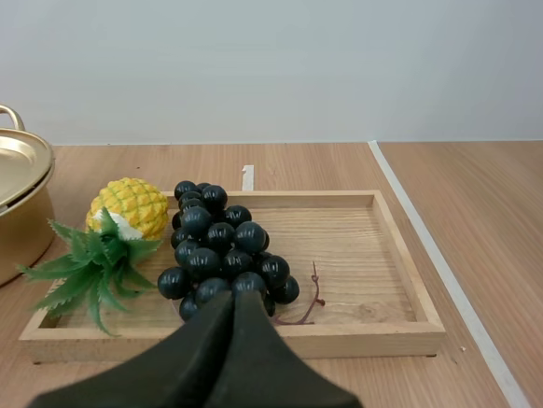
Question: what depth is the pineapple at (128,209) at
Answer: 259 mm or so.

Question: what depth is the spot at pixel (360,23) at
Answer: 397 mm or so.

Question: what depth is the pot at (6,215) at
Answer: 247 mm or so.

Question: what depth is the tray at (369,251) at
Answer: 299 mm or so.

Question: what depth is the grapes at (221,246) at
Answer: 242 mm or so.

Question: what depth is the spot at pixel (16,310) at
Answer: 262 mm or so.

